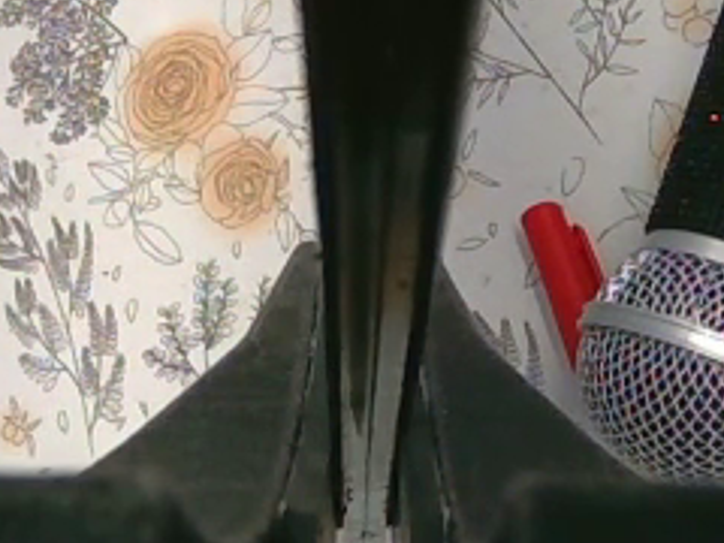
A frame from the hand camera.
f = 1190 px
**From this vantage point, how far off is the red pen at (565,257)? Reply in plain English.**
Around 28.7 centimeters.

